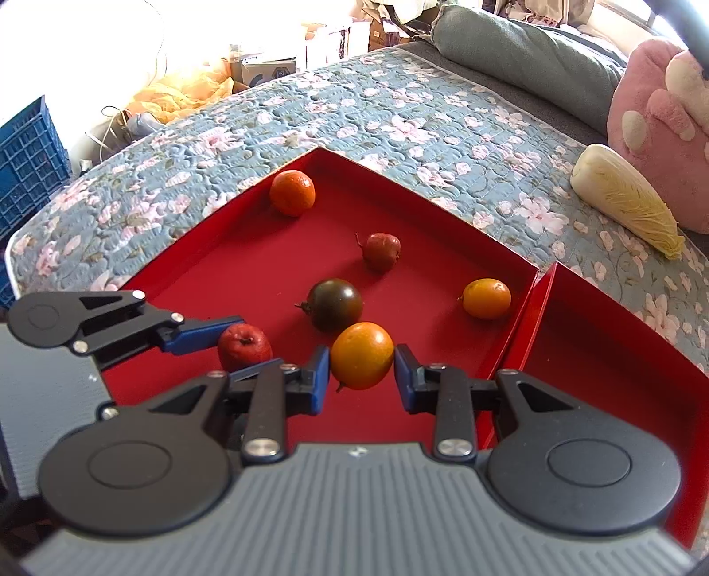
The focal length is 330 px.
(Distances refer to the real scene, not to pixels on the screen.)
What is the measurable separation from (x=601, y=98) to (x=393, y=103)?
0.446m

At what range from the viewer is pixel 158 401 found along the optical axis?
68 mm

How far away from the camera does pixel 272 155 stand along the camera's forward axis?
35.8cm

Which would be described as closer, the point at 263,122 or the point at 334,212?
the point at 334,212

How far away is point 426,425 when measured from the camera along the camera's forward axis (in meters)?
0.201

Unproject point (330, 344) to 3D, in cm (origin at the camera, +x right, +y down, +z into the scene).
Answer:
(-2.1, 5.1, 23.2)

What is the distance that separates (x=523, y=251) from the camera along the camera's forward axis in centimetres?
30.1

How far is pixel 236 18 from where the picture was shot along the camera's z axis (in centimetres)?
103.0

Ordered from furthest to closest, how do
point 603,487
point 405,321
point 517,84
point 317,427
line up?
point 517,84, point 405,321, point 317,427, point 603,487

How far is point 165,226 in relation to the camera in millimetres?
281

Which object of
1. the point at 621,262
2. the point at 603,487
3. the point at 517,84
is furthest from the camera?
the point at 517,84

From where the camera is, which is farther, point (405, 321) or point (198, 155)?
point (198, 155)

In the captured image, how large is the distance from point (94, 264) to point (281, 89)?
1.243ft

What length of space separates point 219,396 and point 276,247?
0.694 feet

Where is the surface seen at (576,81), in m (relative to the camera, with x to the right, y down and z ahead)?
(0.440, -0.391, 0.476)

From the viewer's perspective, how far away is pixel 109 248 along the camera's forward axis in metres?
0.258

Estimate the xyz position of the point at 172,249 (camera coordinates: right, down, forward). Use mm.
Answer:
(-151, -19, 234)

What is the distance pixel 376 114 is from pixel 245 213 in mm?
255

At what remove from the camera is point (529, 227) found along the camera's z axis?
1.056 feet

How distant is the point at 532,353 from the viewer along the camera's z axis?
232mm

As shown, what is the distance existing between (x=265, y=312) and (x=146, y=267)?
0.339 feet

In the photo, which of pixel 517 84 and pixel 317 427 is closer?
pixel 317 427

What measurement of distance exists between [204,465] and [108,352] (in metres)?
0.119
